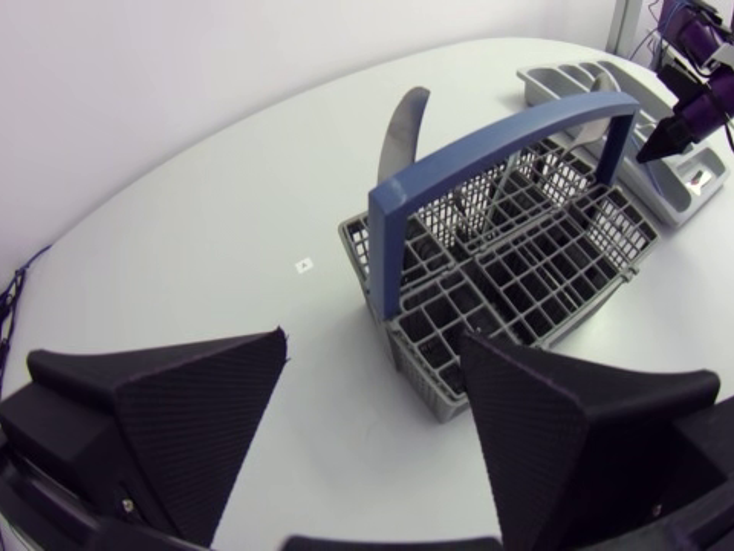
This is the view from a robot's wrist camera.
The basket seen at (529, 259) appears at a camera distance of 21.7 centimetres.
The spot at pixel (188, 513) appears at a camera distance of 5.4 centimetres.
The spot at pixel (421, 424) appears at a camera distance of 27.9 centimetres.
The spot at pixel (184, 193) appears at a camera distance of 48.5 centimetres.
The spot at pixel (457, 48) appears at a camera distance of 64.4 centimetres.
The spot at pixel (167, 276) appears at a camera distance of 40.2 centimetres.
